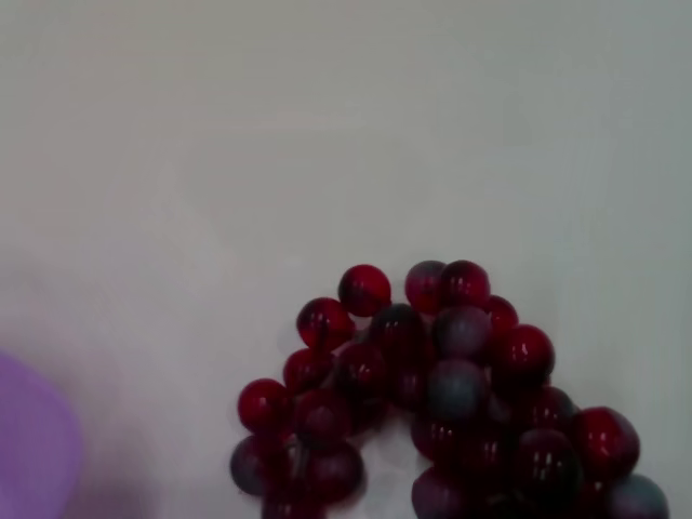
Query: Which one is more distant from the lens: point <132, 433> or point <58, 74>?
Result: Point <58, 74>
Query: How distant is point <174, 170> from point <596, 199>?
Result: 194 mm
Query: i need the depth for point <366, 135>
Result: 315 mm
Query: Is point <174, 170> nearer the camera than point <402, 362>, or is it the reverse?
Result: Point <402, 362>
Query: i need the depth for point <117, 106>
Result: 341 mm
Query: How far away from the viewer does point <596, 199> sit?
Result: 284 mm
Query: Point <132, 433> and point <58, 74>: distance?
Result: 213 mm
